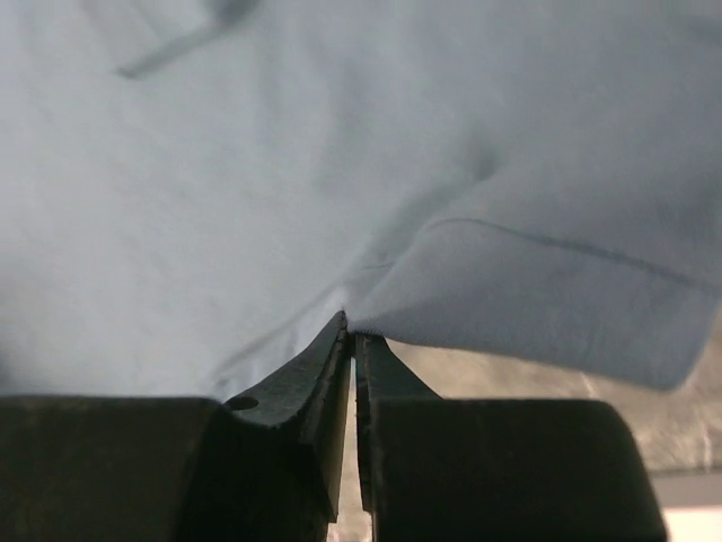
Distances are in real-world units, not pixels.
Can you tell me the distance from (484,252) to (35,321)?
0.299 m

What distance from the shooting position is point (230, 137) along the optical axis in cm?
20.1

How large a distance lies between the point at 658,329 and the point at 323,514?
16.0 centimetres

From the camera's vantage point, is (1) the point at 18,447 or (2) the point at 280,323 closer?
(1) the point at 18,447

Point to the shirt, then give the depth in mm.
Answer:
(282, 169), 199 mm

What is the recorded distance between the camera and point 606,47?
14.7cm

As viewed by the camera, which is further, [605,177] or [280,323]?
[280,323]

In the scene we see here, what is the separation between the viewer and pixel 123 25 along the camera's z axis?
0.649ft

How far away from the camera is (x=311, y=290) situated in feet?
0.711

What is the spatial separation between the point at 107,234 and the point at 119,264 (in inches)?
0.72

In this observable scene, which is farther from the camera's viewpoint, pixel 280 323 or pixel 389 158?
pixel 280 323

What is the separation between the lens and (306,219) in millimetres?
204

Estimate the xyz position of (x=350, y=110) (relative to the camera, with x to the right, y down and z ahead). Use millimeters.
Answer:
(-8, -64, 180)

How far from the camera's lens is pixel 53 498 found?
0.030m

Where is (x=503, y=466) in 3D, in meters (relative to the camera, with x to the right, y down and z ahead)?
(0.009, 0.014, 0.031)

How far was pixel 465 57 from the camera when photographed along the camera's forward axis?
0.160 m

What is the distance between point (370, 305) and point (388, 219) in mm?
38

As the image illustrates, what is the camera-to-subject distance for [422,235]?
0.621ft
